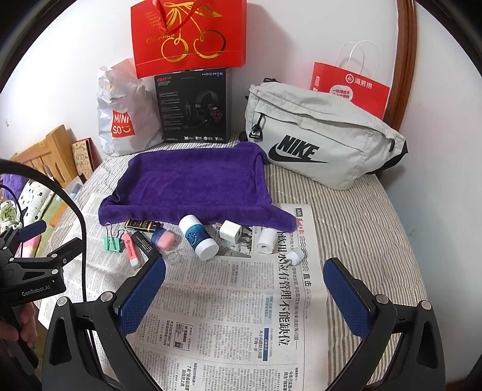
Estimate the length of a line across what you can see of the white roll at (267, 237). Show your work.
True size ≈ 4.4 cm
Edges: (263, 253), (270, 228)
Size in pixels = √((270 − 263)² + (253 − 228)²) = 26 px
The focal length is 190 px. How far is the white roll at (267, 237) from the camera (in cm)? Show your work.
Depth = focal length × true size / size in pixels = 190 × 4.4 / 26 = 32.2 cm
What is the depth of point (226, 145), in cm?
54.1
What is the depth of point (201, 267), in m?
0.27
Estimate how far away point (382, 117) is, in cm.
42.2
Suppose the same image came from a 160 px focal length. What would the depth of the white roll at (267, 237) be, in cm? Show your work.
Depth = focal length × true size / size in pixels = 160 × 4.4 / 26 = 27.1 cm
